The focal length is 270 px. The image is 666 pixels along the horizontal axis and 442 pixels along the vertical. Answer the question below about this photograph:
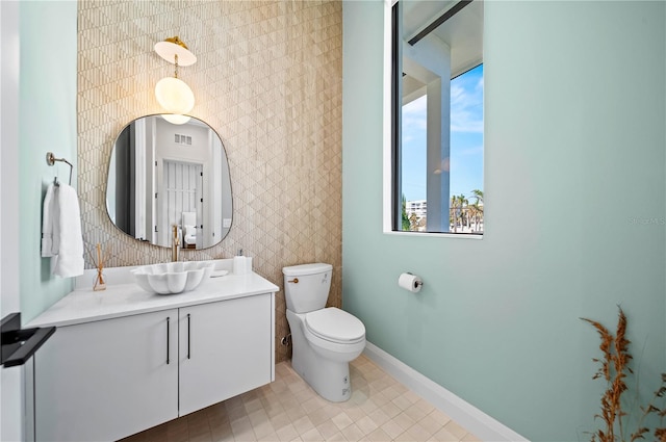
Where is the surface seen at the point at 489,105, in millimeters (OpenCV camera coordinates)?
(782, -577, 1355)

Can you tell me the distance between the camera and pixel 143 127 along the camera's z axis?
1618 millimetres

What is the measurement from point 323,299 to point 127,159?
155cm

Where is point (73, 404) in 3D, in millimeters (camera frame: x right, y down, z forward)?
(-1002, 707, 1047)

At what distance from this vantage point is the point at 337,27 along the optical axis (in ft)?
7.78

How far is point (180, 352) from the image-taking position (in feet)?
4.09

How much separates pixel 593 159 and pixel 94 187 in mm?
2347

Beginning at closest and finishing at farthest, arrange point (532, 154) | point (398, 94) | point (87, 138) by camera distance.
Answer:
point (532, 154) → point (87, 138) → point (398, 94)

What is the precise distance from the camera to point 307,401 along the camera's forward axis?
165cm

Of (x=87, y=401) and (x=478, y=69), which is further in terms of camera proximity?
(x=478, y=69)

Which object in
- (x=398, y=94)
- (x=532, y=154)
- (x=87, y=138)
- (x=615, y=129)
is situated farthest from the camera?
(x=398, y=94)

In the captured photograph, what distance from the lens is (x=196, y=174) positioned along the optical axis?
1.79m

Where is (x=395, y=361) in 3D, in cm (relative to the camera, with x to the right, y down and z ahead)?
(44, 98, 188)

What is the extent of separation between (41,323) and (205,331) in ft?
1.86

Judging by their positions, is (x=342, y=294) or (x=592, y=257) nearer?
(x=592, y=257)

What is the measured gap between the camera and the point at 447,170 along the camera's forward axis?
5.81 ft

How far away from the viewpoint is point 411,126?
79.6 inches

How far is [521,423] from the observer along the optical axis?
1.24 m

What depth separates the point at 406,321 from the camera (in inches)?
71.0

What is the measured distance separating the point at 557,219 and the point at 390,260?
100cm

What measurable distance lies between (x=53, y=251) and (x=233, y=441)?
1208mm

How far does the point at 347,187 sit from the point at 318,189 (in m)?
0.26

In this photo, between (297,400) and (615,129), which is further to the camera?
(297,400)
